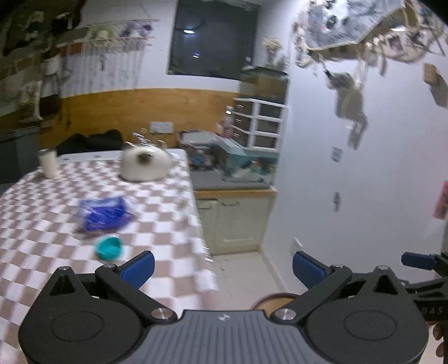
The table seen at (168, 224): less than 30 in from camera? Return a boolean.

True

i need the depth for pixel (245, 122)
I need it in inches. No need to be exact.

It's 45 in away.

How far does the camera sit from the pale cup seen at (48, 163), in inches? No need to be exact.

Estimated at 22 in.

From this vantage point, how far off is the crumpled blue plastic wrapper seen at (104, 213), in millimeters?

It's about 398 mm away.

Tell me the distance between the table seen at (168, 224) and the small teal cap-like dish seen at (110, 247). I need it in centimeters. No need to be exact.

Somewhere around 14 cm.

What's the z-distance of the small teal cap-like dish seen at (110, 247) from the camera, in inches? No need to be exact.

The small teal cap-like dish seen at (110, 247) sits about 13 in away.

